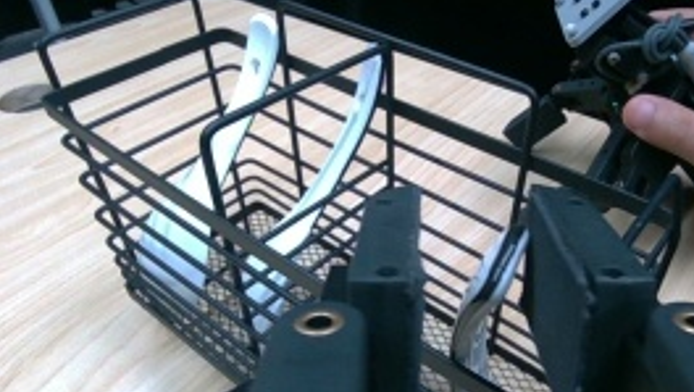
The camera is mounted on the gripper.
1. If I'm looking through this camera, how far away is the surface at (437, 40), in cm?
135.0 centimeters
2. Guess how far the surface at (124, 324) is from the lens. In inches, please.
12.0 inches
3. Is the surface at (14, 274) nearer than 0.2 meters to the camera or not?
nope
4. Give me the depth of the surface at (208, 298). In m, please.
0.236 meters
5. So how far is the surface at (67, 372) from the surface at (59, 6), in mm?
2313 millimeters
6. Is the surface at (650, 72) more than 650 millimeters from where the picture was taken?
nope
